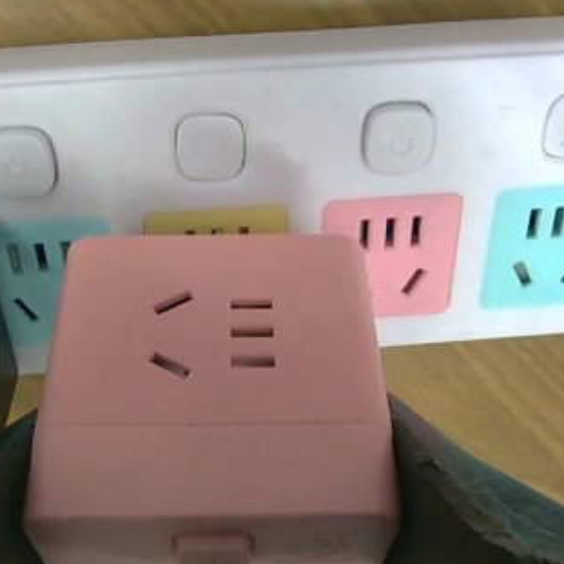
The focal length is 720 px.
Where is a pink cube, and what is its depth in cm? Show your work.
Pixel: (214, 403)
Opposite edges: (35, 429), (390, 429)
Apparent span = 390 - 35 = 355 px
True span ≈ 5.8 cm
Depth = focal length · true span / apparent span = 720 · 5.8 / 355 = 11.8 cm
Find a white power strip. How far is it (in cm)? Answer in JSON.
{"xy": [296, 84], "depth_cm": 15.2}
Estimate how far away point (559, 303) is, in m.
0.185
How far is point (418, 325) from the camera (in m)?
0.188
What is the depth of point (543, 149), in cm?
16.1
